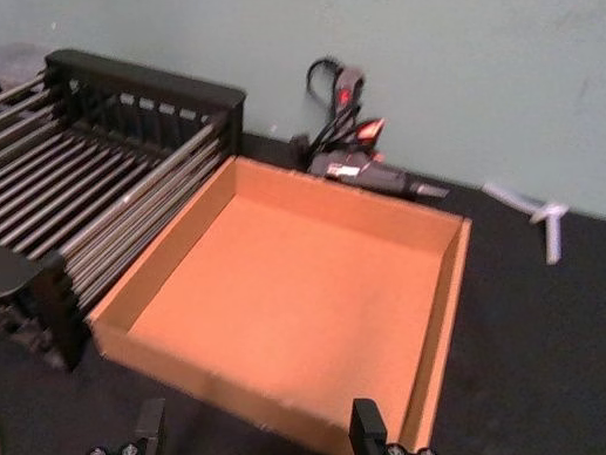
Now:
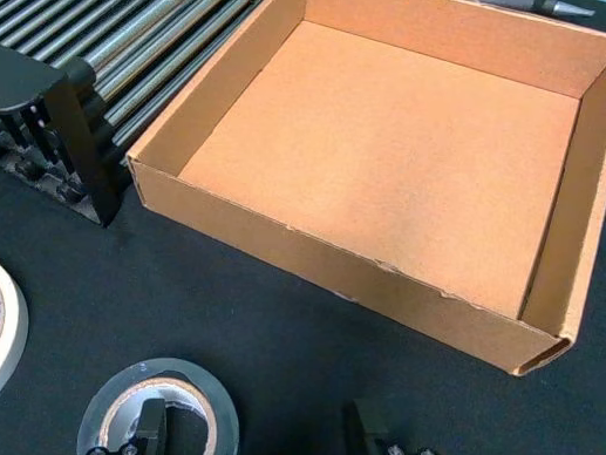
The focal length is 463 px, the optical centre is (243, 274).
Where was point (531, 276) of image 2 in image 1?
[408, 400]
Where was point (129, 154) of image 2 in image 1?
[91, 315]
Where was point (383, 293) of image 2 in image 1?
[290, 422]
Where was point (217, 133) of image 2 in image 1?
[163, 290]
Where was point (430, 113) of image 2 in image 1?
[331, 269]
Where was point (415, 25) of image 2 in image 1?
[316, 203]
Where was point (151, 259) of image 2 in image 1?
[107, 399]
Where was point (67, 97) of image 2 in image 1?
[44, 279]
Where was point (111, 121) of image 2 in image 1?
[78, 289]
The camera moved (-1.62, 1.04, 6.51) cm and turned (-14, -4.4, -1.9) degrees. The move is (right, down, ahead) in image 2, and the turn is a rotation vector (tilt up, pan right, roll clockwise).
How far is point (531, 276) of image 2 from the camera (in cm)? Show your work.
In image 1: (408, 400)
Lens distortion: small
Corrected for the turn = (408, 400) rotated by (14, 4.4, 1.9) degrees = (440, 292)
Disparity in x = 440 - 531 = -91 px
Pixels from centre = 440 - 243 = 197 px
Depth = (focal length × move right - pixels from centre × move ahead) / disparity = (463 × (-1.62) - 197 × 6.51) / (-91) = (-750.06 - 1282.47) / (-91) = -2032.53 / (-91) = 22.3 cm
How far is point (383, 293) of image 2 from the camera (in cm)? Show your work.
In image 1: (290, 422)
Lens distortion: small
Corrected for the turn = (290, 422) rotated by (14, 4.4, 1.9) degrees = (320, 307)
Disparity in x = 320 - 383 = -63 px
Pixels from centre = 320 - 243 = 77 px
Depth = (focal length × move right - pixels from centre × move ahead) / disparity = (463 × (-1.62) - 77 × 6.51) / (-63) = (-750.06 - 501.27) / (-63) = -1251.33 / (-63) = 19.9 cm
